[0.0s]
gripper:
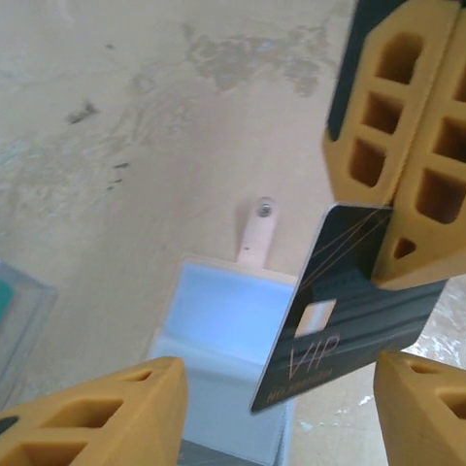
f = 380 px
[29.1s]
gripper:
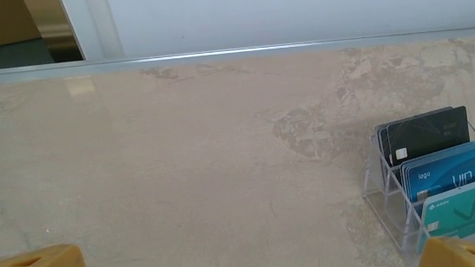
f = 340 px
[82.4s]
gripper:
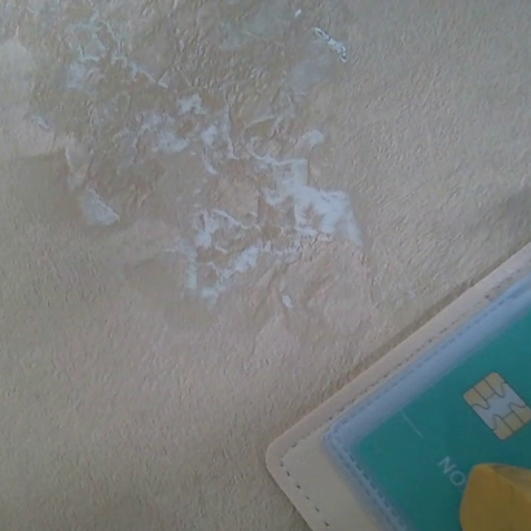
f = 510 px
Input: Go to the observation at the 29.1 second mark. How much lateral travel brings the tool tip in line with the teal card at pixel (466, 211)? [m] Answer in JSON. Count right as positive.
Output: {"right_m": 0.182}
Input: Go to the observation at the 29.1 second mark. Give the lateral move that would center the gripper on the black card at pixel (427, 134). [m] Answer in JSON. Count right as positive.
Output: {"right_m": 0.161}
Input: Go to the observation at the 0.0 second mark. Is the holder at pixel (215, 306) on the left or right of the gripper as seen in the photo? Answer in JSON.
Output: {"value": "left"}
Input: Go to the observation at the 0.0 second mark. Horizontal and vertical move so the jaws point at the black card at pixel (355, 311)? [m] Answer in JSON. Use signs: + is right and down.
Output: {"right_m": 0.021, "down_m": -0.010}
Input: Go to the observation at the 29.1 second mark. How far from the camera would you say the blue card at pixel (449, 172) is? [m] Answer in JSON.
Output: {"value_m": 0.289}
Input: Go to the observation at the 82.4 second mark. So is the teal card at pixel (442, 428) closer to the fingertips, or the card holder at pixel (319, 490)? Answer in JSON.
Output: {"value": "card holder"}
